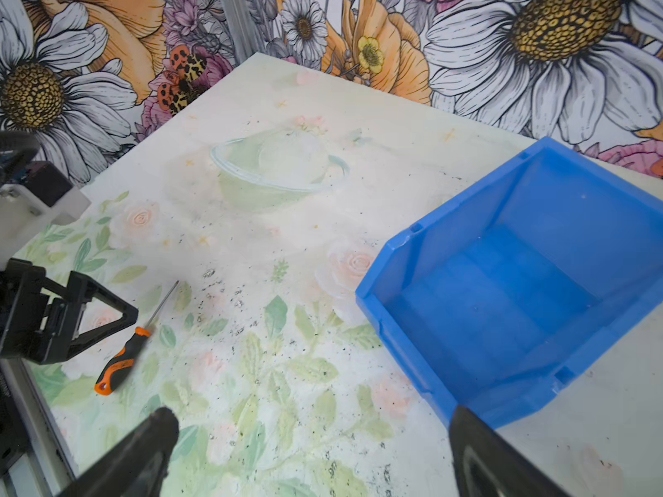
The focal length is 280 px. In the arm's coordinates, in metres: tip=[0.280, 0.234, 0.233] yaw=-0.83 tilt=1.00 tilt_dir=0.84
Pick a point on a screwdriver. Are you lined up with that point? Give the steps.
Screwdriver: pixel (115, 373)
Where the gripper would land if it went straight down: (345, 427)
Gap right in the picture ≈ -0.275 m
Gap up in the picture ≈ 0.058 m
Picture right, in the arm's axes = (cos(yaw), sin(yaw)) = (cos(-0.83), sin(-0.83)) = (0.675, -0.738)
Picture up, in the arm's axes = (-sin(yaw), cos(yaw)) = (0.738, 0.675)
Move = gap right × picture right + gap up × picture up = -0.275 × (0.675, -0.738) + 0.058 × (0.738, 0.675) = (-0.143, 0.242) m
New position = tip + move = (0.280, 0.234) + (-0.143, 0.242) = (0.137, 0.476) m
Distance to move = √((-0.143)² + 0.242²) = 0.281 m
Lined up (within 0.02 m)? 0.281 ≥ 0.02, so no
